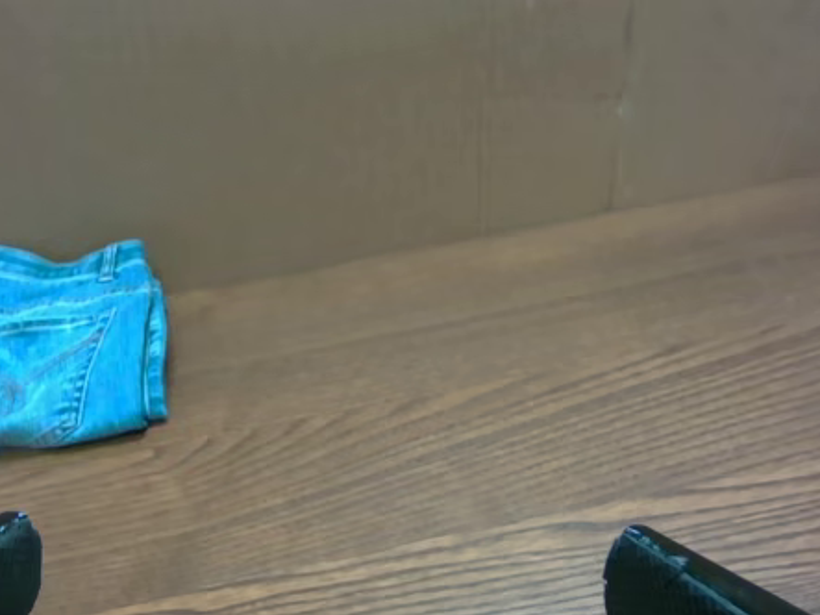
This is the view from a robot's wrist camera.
Relative to the gripper, how far over to the left or right is the light-blue cloth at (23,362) in centimeters? Return JSON. Positive means right.

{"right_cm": -23.2}

Guess how far the light-blue cloth is from the lens. In centimeters, please. Return JSON.

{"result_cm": 45.3}

